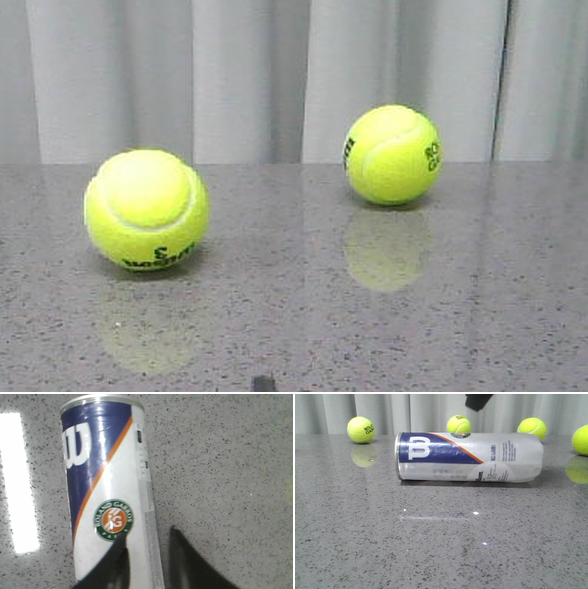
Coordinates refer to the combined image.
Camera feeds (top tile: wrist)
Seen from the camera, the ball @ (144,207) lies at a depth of 39.9 cm.
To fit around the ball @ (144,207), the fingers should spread 7.0 cm.
